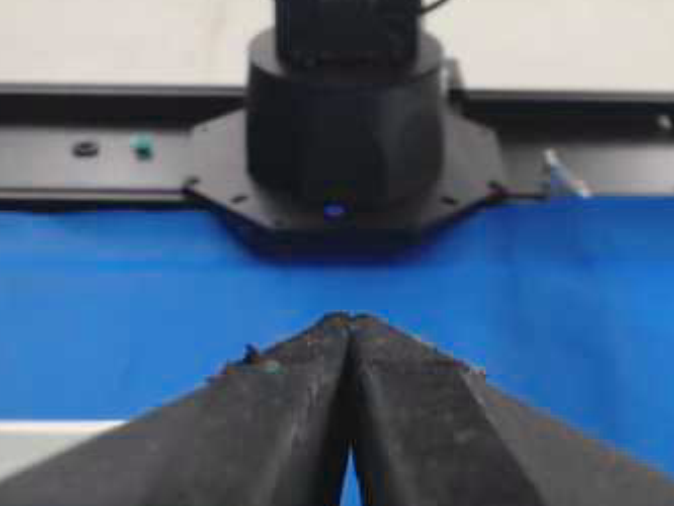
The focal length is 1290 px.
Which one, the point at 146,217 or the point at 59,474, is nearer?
the point at 59,474

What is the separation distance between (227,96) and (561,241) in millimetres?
265

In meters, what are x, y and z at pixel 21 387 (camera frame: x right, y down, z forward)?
(-0.034, 0.014, 0.137)

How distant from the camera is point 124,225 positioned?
77.4 cm

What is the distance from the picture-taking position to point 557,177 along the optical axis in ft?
2.713

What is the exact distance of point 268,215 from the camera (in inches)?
29.54

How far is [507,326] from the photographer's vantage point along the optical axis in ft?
2.262

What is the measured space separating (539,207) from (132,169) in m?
0.260

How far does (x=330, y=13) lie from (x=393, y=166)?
9.7 cm

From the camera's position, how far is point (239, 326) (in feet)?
2.249

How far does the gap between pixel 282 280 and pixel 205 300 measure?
0.152 feet

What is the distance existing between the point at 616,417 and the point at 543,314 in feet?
0.304

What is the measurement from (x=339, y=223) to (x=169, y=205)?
114mm

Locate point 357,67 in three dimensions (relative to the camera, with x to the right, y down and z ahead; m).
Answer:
(0.012, -0.106, 0.745)

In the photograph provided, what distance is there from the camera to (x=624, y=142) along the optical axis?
88.0 centimetres

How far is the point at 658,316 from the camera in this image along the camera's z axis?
0.701m

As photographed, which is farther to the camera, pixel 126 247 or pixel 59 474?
pixel 126 247

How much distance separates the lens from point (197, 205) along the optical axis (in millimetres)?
789

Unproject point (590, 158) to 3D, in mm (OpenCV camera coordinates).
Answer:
(167, -62, 856)

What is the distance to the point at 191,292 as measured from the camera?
71.3cm
